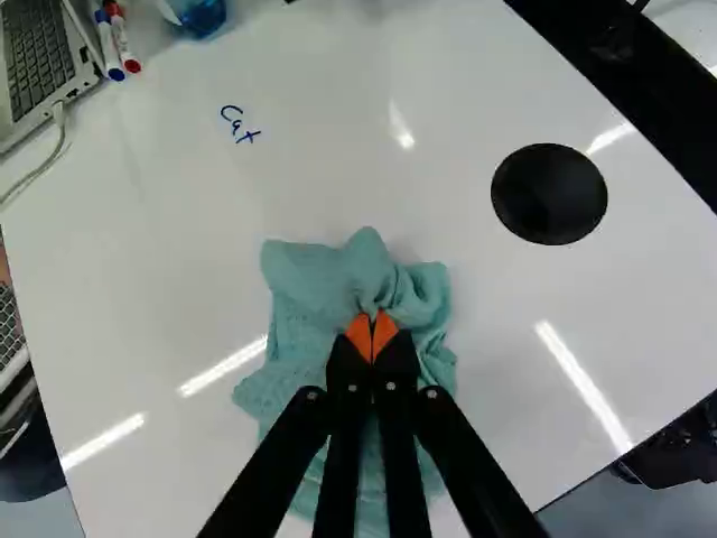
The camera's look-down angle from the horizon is 74 degrees.
